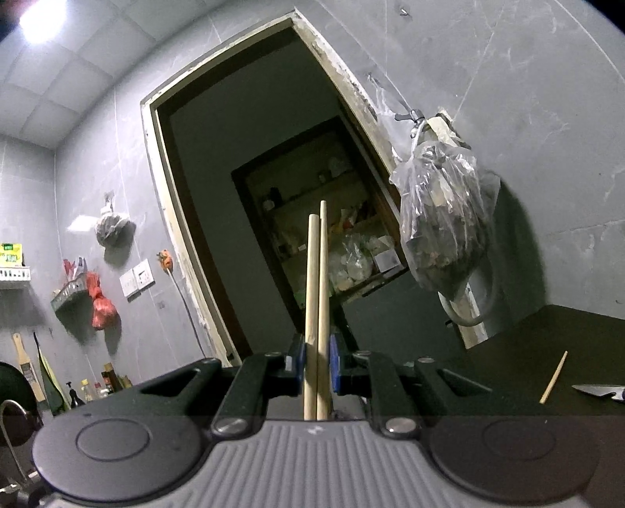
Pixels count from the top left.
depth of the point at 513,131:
35.1 cm
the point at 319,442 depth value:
5.0 cm
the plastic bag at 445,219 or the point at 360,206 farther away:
the point at 360,206
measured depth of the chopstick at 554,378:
24.4 cm
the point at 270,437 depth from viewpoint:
5.2 cm
